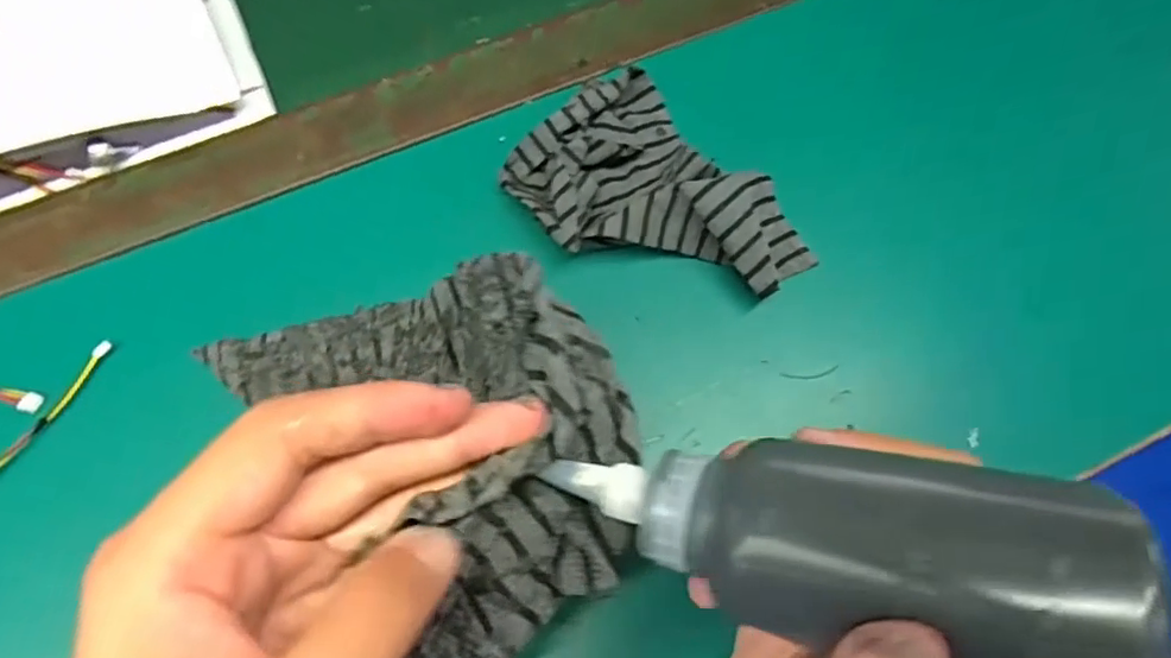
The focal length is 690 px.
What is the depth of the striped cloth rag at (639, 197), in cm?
35.5
